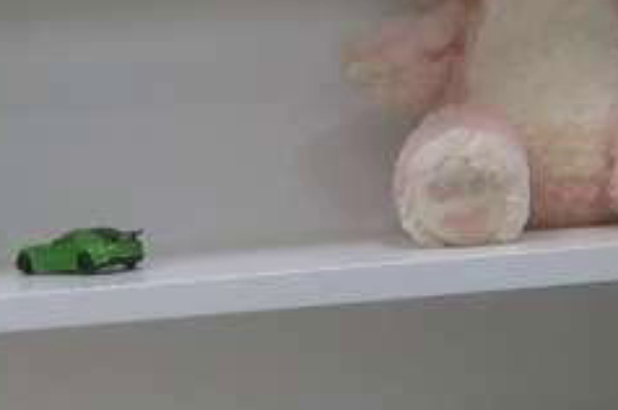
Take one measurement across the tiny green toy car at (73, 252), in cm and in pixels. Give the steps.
True size ≈ 7.8 cm
Edge pixels: (16, 260), (145, 244)
Size in the image = √((145 − 16)² + (260 − 244)²) = 130 px
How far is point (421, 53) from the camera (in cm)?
61.7
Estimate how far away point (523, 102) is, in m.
0.587
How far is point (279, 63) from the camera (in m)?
0.720
